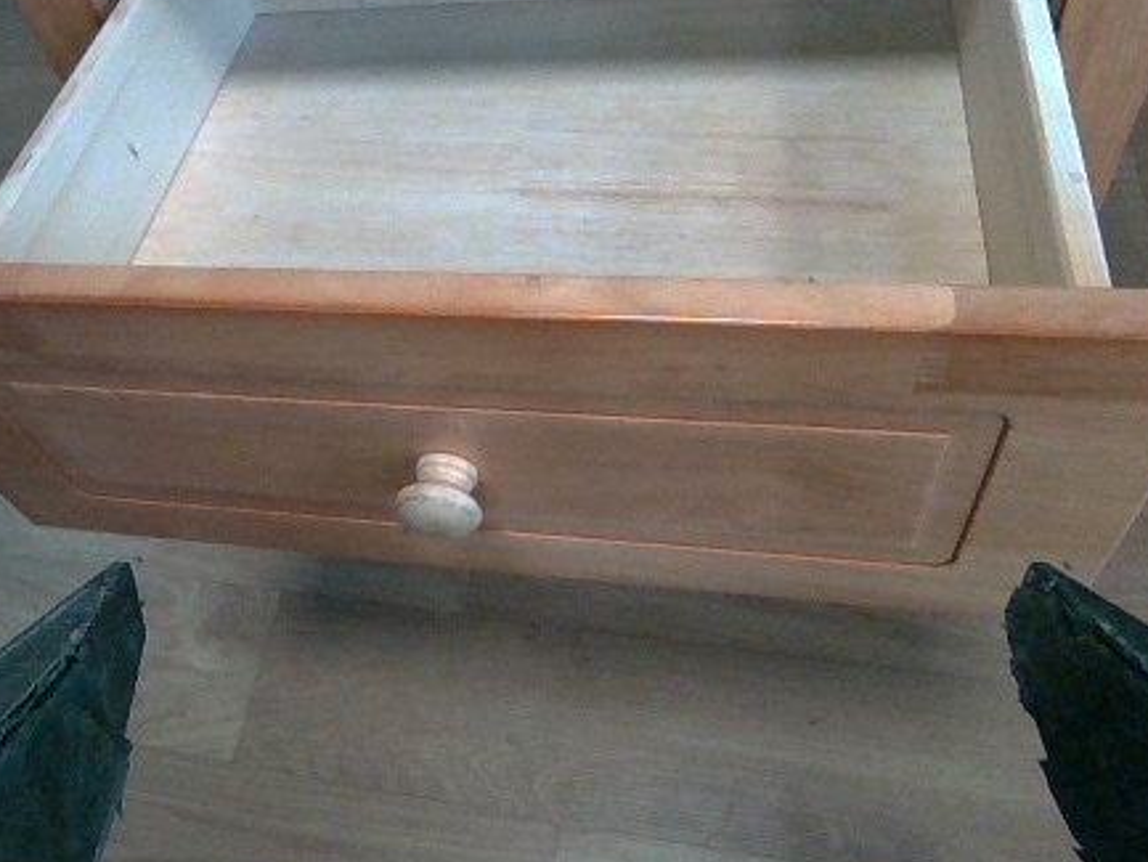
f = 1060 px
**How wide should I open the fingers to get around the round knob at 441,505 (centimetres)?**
2.0 centimetres

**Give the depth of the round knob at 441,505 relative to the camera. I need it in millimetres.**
297 millimetres

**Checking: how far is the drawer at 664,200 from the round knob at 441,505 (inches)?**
7.0 inches

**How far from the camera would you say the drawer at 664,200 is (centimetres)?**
41.4 centimetres

